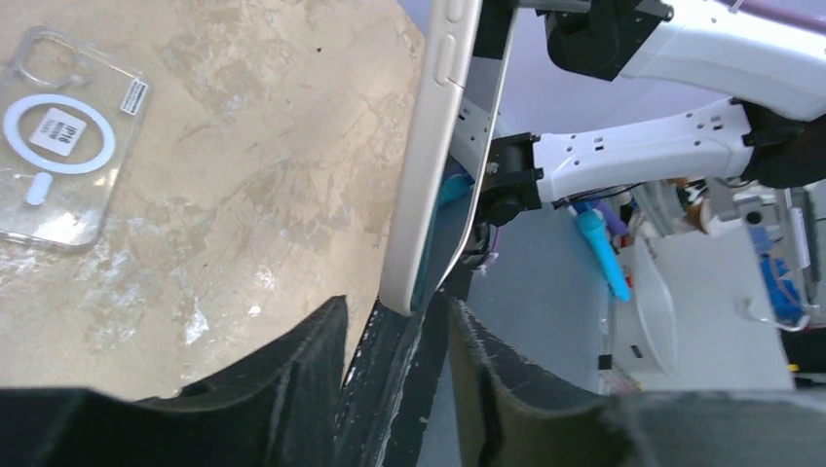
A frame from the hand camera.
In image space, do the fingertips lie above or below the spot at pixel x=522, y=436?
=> above
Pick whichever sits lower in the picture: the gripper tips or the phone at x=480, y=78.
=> the gripper tips
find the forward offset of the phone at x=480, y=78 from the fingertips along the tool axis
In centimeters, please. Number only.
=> 6.6
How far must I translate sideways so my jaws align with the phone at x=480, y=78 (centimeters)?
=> right 3.1
